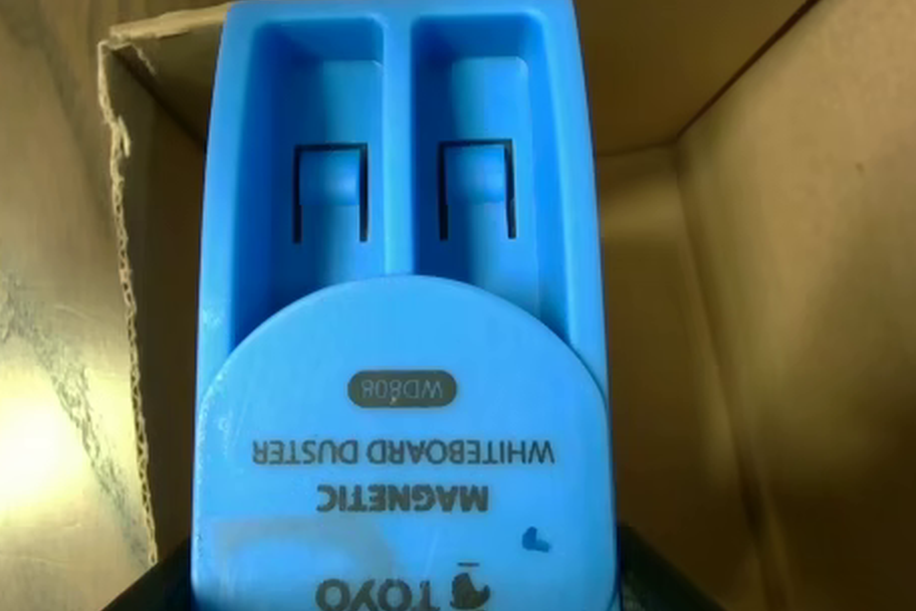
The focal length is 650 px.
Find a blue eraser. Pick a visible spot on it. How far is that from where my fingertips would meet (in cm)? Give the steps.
Where the fingertips would meet: pixel (412, 578), depth ≈ 9.5 cm
Blue eraser: pixel (404, 523), depth ≈ 7.5 cm
Forward = object depth − fingertip depth = 7.5 − 9.5 = -2.0 cm
Right of the fingertips ≈ -0.1 cm
Down from the fingertips ≈ -1.4 cm
Straight-line distance = √(forward² + right² + down²) = √((-2.0)² + (-0.1)² + (-1.4)²) = 2.4 cm
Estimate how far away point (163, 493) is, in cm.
10.4
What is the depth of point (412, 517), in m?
0.07
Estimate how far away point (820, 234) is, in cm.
14.3
